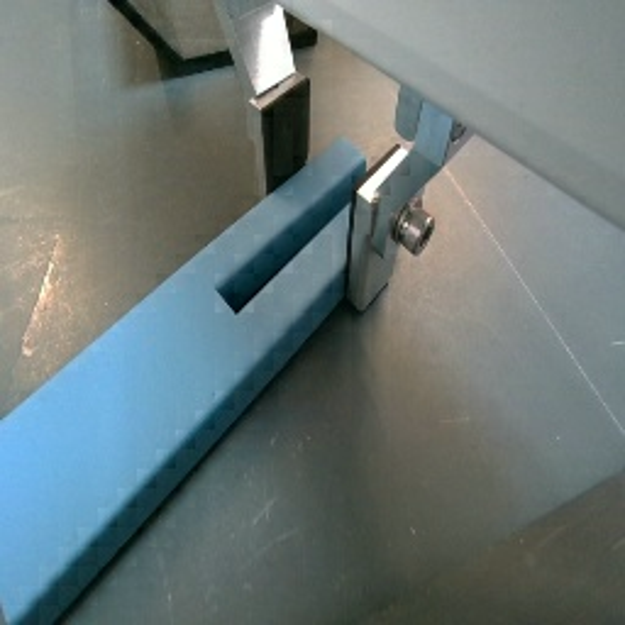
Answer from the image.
| farther item, point <218, 574> vs point <284, 211> | point <284, 211> |
| point <262, 152> minus point <137, 489> depth (millimetres) | 37 |
| point <142, 560> distance to camera (millimetres) | 102 |
| camera range to point <159, 572> (millimetres) | 101 |
